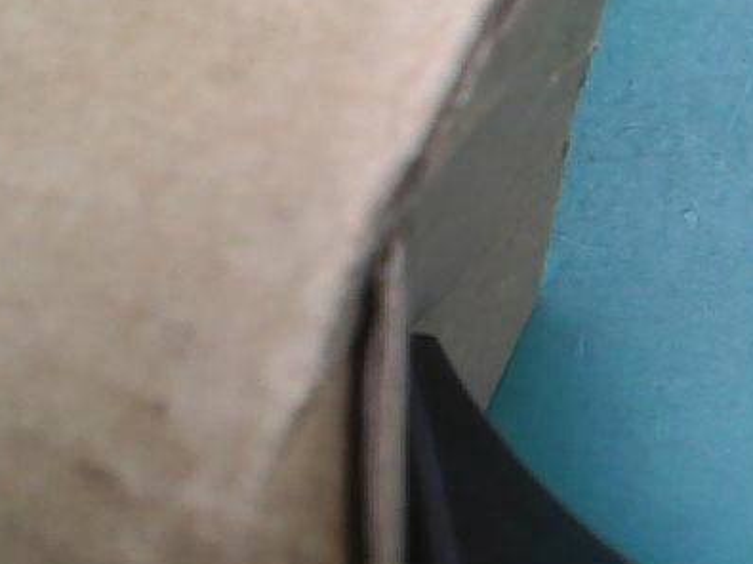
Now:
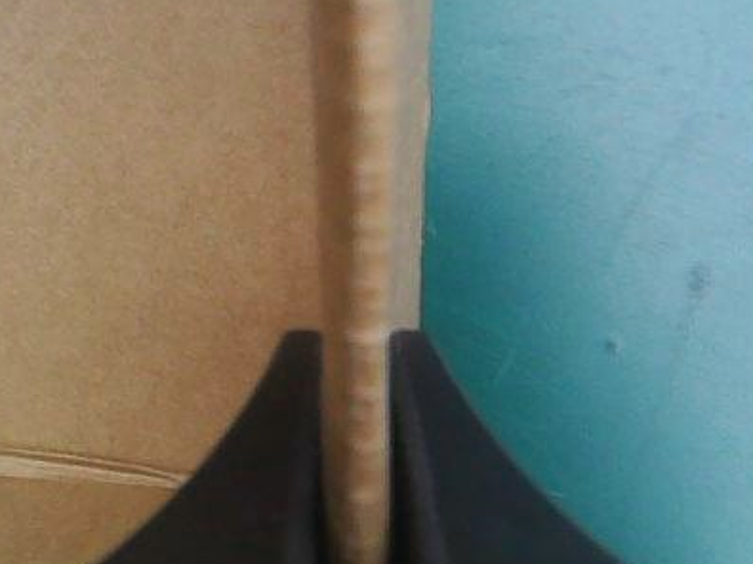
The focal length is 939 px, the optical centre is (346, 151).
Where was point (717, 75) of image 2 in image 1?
out of view
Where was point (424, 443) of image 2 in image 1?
on the gripper
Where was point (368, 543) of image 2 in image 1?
moved
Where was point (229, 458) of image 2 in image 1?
on the gripper
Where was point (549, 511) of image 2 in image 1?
on the gripper
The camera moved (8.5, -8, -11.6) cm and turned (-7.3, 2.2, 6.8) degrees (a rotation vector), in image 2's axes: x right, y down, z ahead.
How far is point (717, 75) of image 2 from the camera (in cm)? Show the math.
Same point in image 1: out of view, so can't triangulate
Depth by eye ~ 33.8 cm
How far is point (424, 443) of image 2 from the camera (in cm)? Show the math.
Same point in image 1: it moves with the camera, so can't triangulate
Depth by eye ~ 9.0 cm
